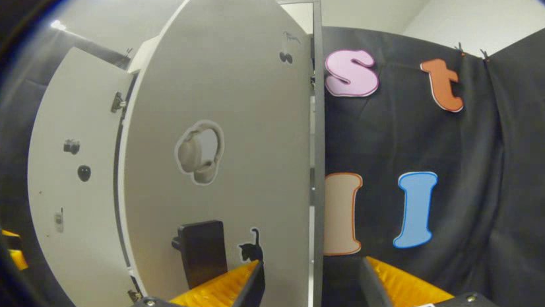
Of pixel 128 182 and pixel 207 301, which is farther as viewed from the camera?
pixel 128 182

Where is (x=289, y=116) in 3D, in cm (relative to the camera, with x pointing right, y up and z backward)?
(2.2, 5.7, -28.1)

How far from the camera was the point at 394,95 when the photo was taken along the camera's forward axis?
0.669 metres

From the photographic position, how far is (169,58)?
131mm

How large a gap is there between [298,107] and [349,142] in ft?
1.422

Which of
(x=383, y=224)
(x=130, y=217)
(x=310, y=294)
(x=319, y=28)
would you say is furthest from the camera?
(x=383, y=224)

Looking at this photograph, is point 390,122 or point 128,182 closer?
point 128,182

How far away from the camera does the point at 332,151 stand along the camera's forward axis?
0.681 meters

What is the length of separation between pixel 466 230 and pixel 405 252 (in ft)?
0.988

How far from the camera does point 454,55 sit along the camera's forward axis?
0.634m

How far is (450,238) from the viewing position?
1.786 feet

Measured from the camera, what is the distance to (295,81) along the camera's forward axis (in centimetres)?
30.2

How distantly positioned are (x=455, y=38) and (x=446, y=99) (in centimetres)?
84.6

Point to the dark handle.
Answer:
(202, 255)

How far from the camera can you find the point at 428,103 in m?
0.638

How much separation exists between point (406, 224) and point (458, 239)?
0.947 feet

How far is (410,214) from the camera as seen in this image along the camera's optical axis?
603 millimetres

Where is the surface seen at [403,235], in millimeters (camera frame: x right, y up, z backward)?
(462, -329, -598)
